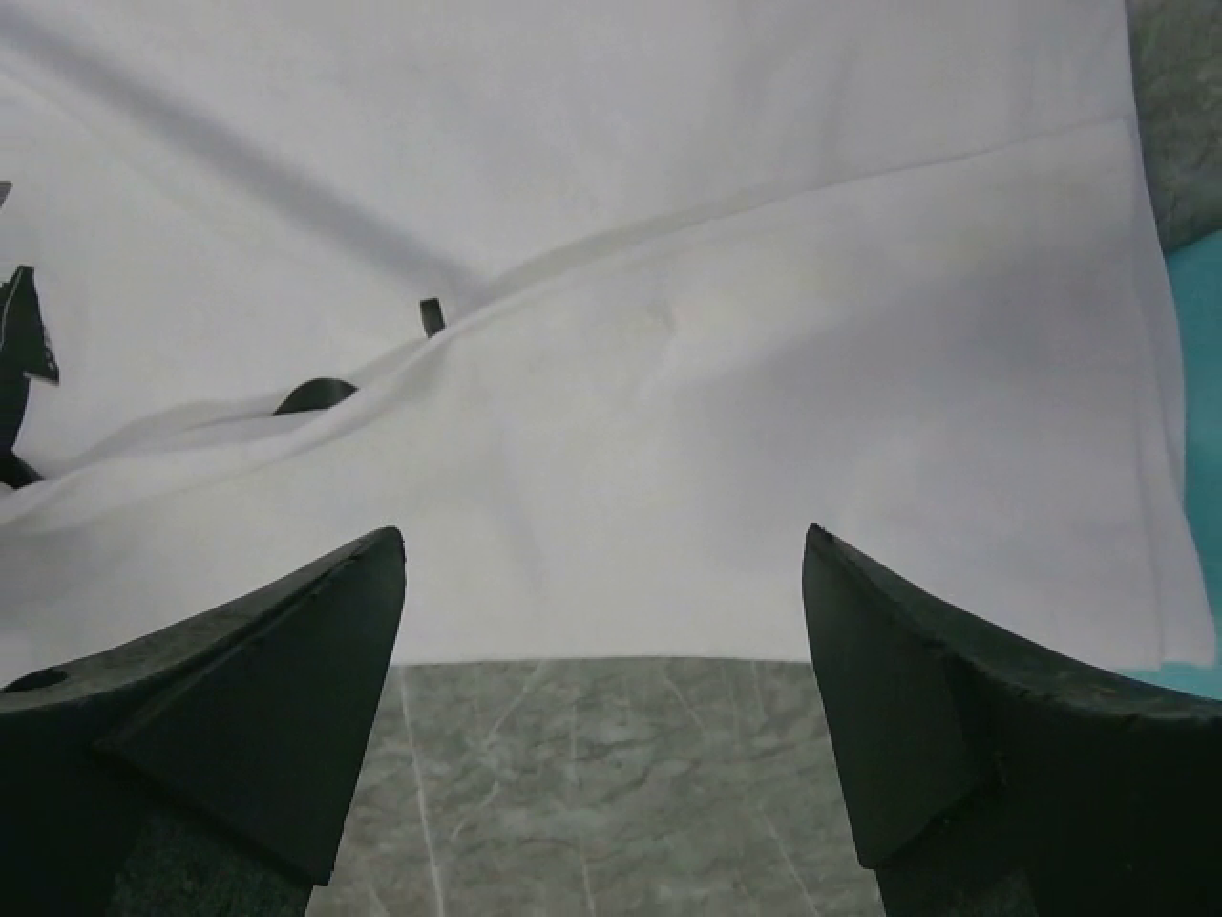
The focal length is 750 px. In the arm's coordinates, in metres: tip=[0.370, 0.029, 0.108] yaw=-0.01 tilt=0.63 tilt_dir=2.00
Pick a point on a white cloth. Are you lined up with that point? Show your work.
White cloth: pixel (783, 266)
Where the gripper would land if lowered vertically: (704, 421)
Error right in the picture ~ 0.023 m
Error up in the picture ~ 0.048 m
Picture right, in the arm's axes = (cos(yaw), sin(yaw)) = (cos(-0.01), sin(-0.01)) = (1.000, -0.010)
Picture up, in the arm's axes = (-sin(yaw), cos(yaw)) = (0.010, 1.000)
Move = error right * picture right + error up * picture up = 0.023 * (1.000, -0.010) + 0.048 * (0.010, 1.000) = (0.023, 0.048) m
New position = tip + move = (0.370, 0.029) + (0.023, 0.048) = (0.393, 0.077) m
Distance to move = sqrt(0.023**2 + 0.048**2) = 0.053 m
Lined up (within 0.02 m)? 0.053 >= 0.02, so no
